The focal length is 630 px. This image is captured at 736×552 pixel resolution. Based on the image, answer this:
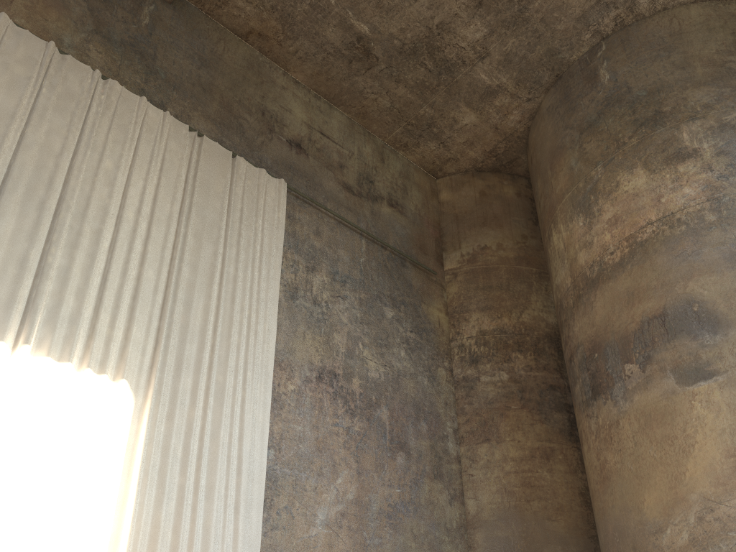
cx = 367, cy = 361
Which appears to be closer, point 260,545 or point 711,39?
point 260,545

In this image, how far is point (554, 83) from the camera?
11.9 metres

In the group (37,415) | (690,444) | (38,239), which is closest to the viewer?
(37,415)

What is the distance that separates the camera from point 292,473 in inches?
324

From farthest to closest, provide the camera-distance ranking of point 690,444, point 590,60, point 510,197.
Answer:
point 510,197, point 590,60, point 690,444

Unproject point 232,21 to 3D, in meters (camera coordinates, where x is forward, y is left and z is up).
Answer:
(10.78, 2.31, 5.79)

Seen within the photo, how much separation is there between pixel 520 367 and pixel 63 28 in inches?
343

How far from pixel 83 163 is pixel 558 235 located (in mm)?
7574

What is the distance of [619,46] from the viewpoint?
426 inches

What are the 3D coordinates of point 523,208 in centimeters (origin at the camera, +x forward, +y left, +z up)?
(1340, -330, 324)

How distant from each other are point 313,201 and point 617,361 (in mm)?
5417

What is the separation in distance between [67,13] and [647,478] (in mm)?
9903

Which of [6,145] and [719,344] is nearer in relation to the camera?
[6,145]

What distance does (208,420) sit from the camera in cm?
753

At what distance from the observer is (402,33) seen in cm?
1099

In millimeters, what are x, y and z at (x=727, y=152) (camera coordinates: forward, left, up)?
(8979, -5113, 2966)

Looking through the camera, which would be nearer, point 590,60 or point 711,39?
point 711,39

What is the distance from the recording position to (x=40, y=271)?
678 centimetres

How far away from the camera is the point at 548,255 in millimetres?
11642

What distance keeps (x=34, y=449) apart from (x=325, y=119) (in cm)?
830

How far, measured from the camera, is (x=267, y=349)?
28.0 ft

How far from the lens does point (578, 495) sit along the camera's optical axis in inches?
407

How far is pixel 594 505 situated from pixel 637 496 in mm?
1402
